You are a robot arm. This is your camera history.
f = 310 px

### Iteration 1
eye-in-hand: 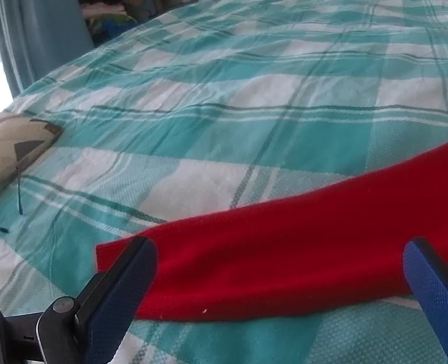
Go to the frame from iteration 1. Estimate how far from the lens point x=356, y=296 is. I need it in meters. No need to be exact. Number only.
0.15
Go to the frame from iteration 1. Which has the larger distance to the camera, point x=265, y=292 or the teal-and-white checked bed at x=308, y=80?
teal-and-white checked bed at x=308, y=80

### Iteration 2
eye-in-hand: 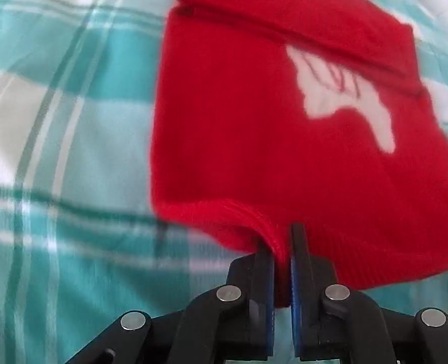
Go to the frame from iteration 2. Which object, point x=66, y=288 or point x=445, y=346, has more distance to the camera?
point x=66, y=288
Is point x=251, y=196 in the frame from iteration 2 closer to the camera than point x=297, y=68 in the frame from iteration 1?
Yes
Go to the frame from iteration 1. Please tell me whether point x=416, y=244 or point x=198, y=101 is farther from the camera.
point x=198, y=101
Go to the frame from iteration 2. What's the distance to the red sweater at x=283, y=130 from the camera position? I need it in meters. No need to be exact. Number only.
0.21
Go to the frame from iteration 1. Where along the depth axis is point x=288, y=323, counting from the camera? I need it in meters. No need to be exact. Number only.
0.16
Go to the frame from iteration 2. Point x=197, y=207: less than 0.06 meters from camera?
No
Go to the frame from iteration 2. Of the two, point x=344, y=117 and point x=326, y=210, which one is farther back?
point x=344, y=117
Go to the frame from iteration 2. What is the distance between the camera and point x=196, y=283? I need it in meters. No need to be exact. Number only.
0.15
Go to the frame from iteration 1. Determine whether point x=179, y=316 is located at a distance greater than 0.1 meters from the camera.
Yes
